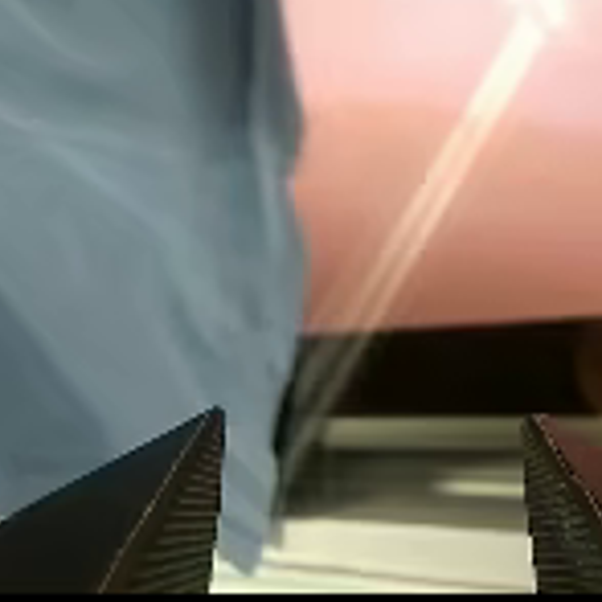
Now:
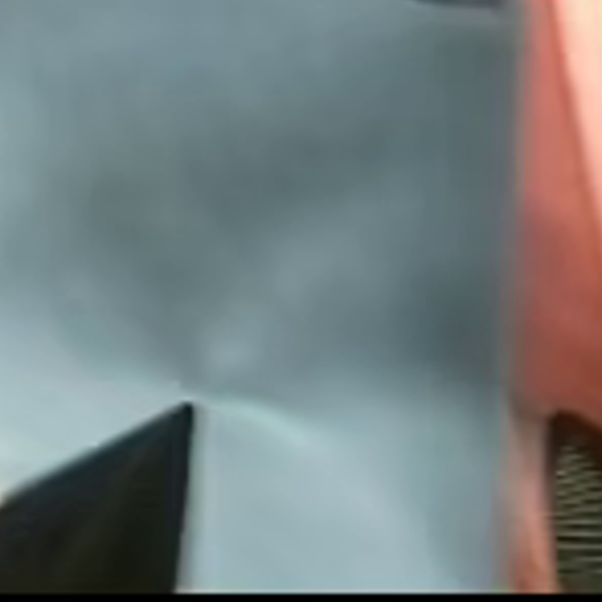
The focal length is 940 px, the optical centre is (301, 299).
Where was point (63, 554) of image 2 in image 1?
on the gripper
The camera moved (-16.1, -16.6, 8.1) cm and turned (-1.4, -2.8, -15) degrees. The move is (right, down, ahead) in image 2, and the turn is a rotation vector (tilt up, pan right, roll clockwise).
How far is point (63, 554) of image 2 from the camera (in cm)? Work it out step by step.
In image 1: it moves with the camera, so can't triangulate
Estimated depth ≈ 11.5 cm
